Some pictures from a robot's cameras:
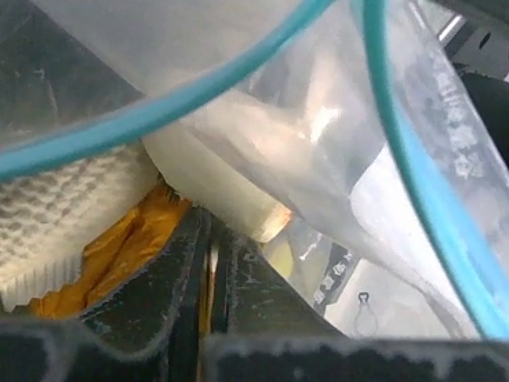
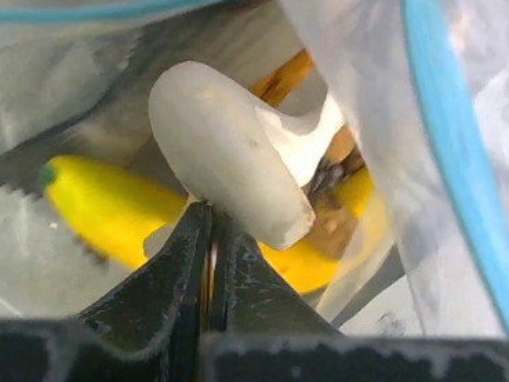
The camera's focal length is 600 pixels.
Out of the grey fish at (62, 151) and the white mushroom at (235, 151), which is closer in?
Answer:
The white mushroom.
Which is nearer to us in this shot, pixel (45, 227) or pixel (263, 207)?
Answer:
That's pixel (263, 207).
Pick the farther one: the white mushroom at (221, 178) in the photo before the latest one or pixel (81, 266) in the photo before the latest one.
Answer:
Pixel (81, 266) in the photo before the latest one is further.
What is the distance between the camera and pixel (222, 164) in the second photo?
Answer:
Roughly 136 millimeters.
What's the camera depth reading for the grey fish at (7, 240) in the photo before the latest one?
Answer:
140 millimeters.
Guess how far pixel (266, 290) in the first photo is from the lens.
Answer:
Roughly 92 millimeters from the viewpoint.
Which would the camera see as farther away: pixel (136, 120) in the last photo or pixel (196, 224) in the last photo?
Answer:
I'd go with pixel (136, 120) in the last photo.
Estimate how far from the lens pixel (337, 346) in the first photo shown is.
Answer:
Around 34 millimeters.
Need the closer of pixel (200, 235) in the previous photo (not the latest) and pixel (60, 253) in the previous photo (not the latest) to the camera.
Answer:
Pixel (200, 235) in the previous photo (not the latest) is nearer the lens.
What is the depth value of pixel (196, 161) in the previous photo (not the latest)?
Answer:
It's 127 millimeters away.
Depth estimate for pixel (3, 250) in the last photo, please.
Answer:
About 218 millimeters.
